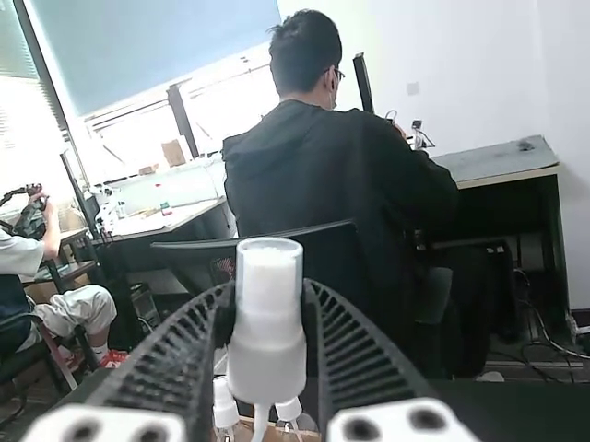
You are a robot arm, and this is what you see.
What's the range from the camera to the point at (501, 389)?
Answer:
0.46 meters.
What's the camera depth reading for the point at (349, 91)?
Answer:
1.82 meters.
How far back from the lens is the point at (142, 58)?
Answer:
2.31 meters.
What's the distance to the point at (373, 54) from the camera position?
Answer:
1.73 meters.
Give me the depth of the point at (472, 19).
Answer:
1.52 meters.
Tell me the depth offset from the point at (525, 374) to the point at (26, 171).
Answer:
1.19 meters.
